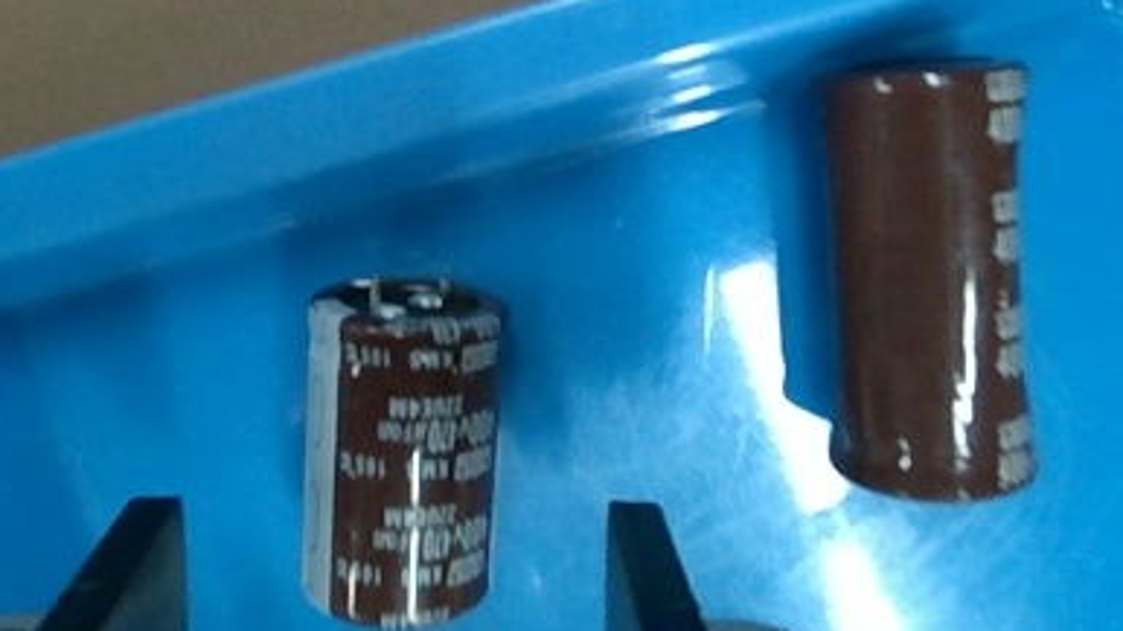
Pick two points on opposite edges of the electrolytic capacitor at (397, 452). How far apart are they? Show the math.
True size ≈ 2.7 cm
Endpoints: (305, 450), (494, 456)
Apparent size = √((494 - 305)² + (456 - 450)²) = 189 px
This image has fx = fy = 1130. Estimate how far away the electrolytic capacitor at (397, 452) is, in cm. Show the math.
Distance = focal length · true size / apparent size = 1130 · 2.7 / 189 = 16.1 cm
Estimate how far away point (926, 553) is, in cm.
18.8
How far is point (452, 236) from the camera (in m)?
0.183
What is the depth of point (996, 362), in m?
0.156
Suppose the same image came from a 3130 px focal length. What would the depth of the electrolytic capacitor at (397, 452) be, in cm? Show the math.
Distance = focal length · true size / apparent size = 3130 · 2.7 / 189 = 44.7 cm
